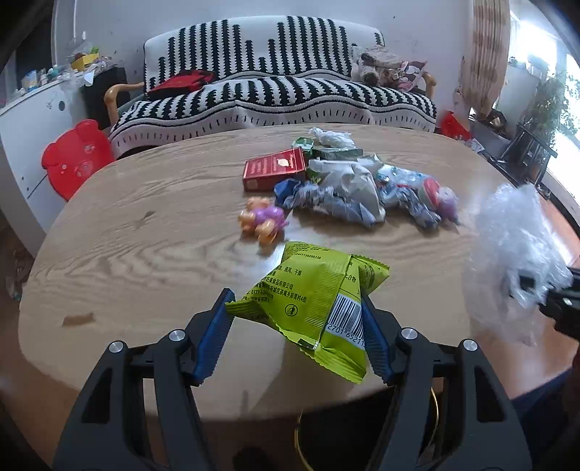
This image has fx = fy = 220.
<question>Between the green snack wrapper @ (308, 297) and the point at (164, 254), which is at greater depth?</question>
<answer>the point at (164, 254)</answer>
<question>Between the worktop @ (145, 236) and the point at (197, 364), which is at greater depth?</question>
<answer>the worktop @ (145, 236)</answer>
<question>Between the point at (180, 302) and the point at (434, 238), which is at greater depth?</question>
<answer>the point at (434, 238)</answer>
<question>Between the point at (305, 240) and the point at (197, 400), which is at greater depth?</question>
<answer>the point at (305, 240)</answer>
<question>How far away does the point at (303, 49) sit from the point where this was shot?</question>
<answer>approximately 101.4 cm</answer>
